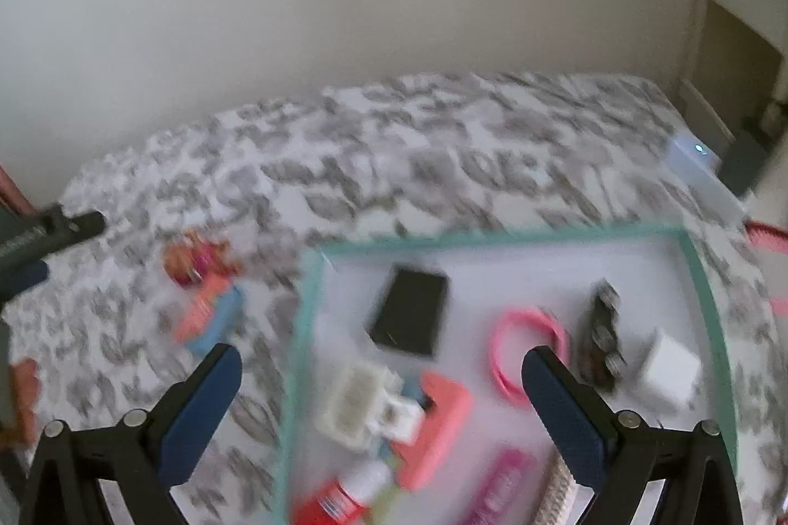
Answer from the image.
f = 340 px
The beige comb-like strip would end up on which side, right or left, if the picture were turned through 180°?
left
Tapping the beige comb-like strip on its right side as the camera sees it: will that move the beige comb-like strip away from the red bottle at (333, 503)?
no
If this photo were rotated 90 degrees clockwise, would the magenta bar be above or below the white block at (353, 400)?
below
Sweeping across the picture rightward, which of the red bottle at (333, 503) or the magenta bar gets touched last?
the magenta bar
